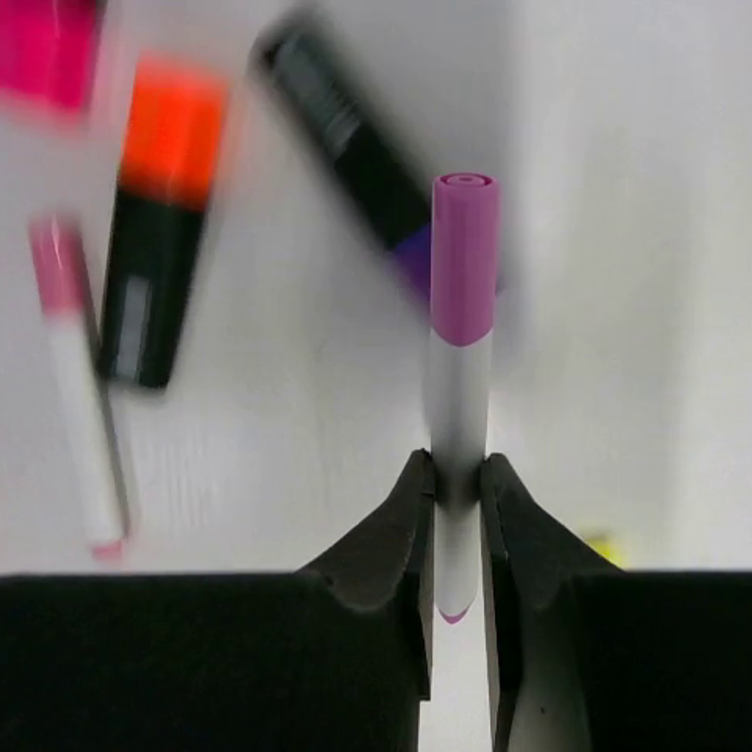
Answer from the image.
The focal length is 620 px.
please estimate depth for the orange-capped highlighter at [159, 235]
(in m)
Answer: 0.186 meters
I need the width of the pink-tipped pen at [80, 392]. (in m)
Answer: 0.015 meters
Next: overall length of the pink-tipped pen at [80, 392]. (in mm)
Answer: 126 millimeters
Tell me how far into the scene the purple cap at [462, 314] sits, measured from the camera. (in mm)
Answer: 120 millimeters
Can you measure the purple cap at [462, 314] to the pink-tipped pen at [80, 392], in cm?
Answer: 16.1 centimeters
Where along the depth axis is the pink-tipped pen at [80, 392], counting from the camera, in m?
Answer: 0.210 meters
